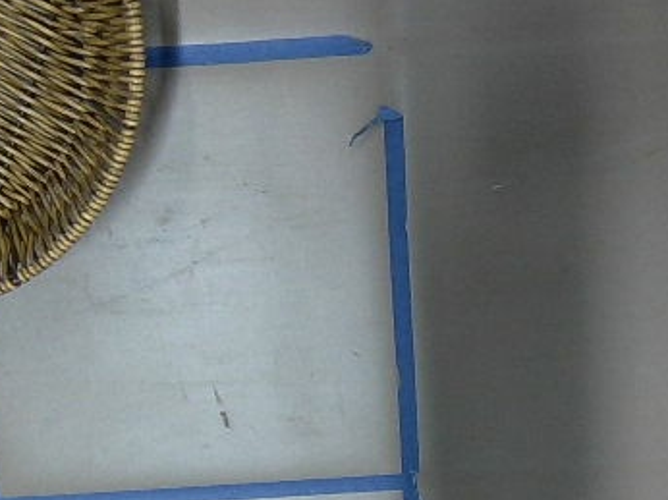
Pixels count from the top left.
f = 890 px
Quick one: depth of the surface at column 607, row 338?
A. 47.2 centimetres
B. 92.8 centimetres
A.
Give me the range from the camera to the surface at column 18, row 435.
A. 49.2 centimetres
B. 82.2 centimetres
A.
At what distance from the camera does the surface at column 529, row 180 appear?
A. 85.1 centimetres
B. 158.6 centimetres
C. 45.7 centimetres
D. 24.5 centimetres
C.
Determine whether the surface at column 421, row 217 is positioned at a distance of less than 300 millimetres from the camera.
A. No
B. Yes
A.
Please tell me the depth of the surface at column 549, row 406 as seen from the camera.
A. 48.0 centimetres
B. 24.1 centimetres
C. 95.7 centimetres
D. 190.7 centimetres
A.
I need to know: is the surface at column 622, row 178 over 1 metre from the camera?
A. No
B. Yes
A.
